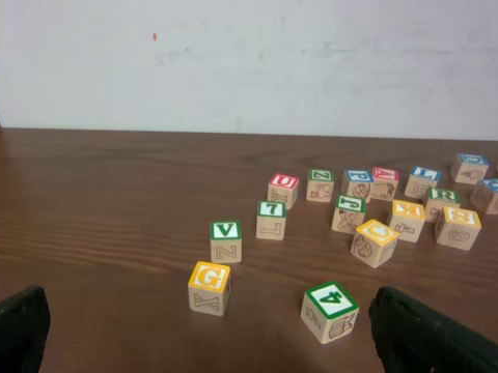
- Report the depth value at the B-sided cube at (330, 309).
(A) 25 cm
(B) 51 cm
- (A)
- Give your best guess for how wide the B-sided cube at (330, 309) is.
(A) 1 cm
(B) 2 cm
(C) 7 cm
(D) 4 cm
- (D)
